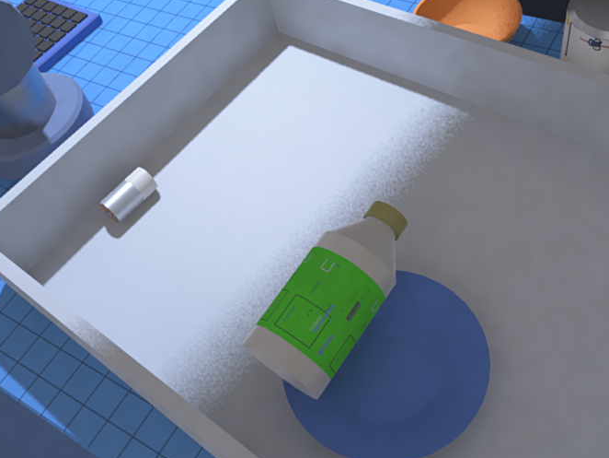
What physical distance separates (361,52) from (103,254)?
1.062 feet

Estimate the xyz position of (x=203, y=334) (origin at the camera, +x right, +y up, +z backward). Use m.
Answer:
(-0.081, -0.084, -0.543)

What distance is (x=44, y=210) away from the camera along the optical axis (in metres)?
0.601

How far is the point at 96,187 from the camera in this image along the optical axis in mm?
637

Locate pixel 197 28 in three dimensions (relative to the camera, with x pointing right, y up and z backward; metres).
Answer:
(-0.106, 0.199, -0.661)

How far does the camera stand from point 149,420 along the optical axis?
20.13 inches

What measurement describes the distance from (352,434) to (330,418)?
1.9cm

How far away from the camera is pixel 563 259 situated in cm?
52.2

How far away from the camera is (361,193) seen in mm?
596

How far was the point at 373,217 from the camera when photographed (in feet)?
1.586

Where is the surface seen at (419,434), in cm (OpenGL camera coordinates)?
(7.7, -13.7, -45.3)

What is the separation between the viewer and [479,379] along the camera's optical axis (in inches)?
18.18

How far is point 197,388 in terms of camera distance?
20.32 inches

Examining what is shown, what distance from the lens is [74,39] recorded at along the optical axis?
0.805 m

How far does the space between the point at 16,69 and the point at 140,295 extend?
240 millimetres

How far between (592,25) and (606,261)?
0.180 meters
